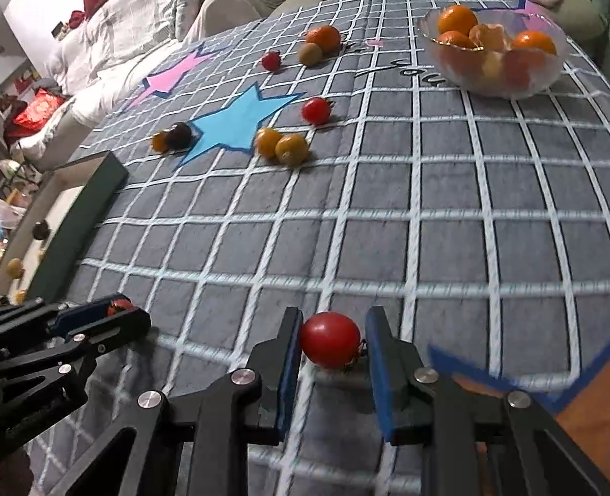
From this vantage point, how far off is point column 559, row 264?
4.5 in
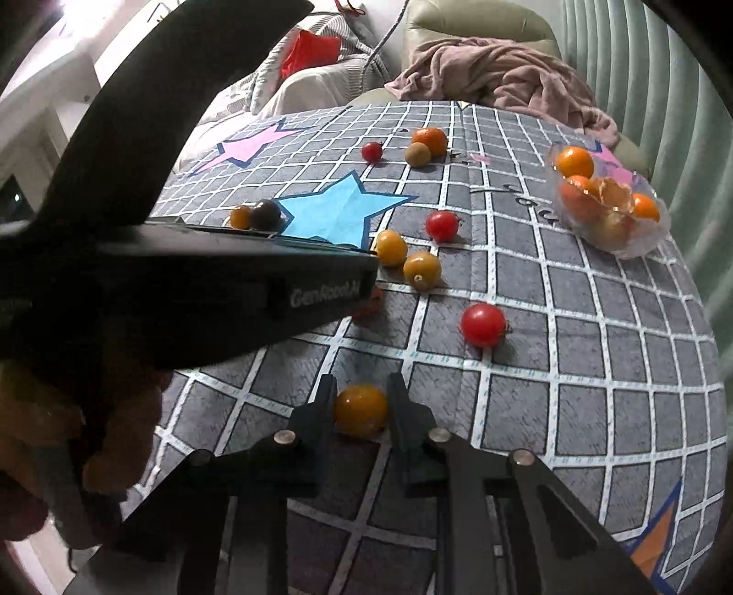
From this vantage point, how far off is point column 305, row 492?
2.5 in
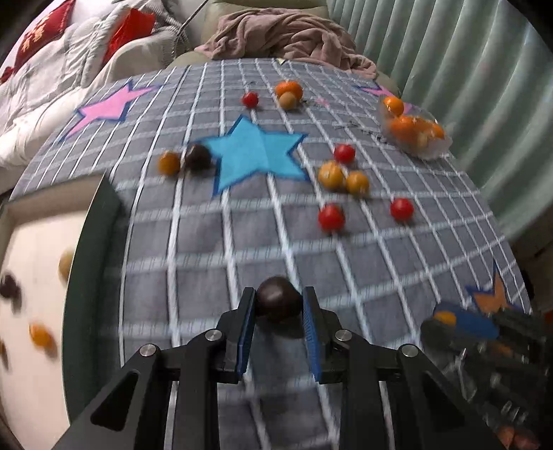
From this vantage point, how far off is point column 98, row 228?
4.7 in
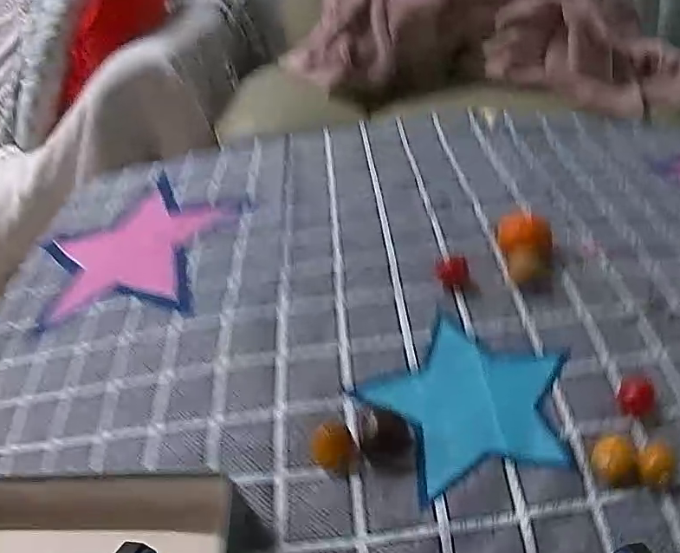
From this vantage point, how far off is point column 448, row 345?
12.5 in
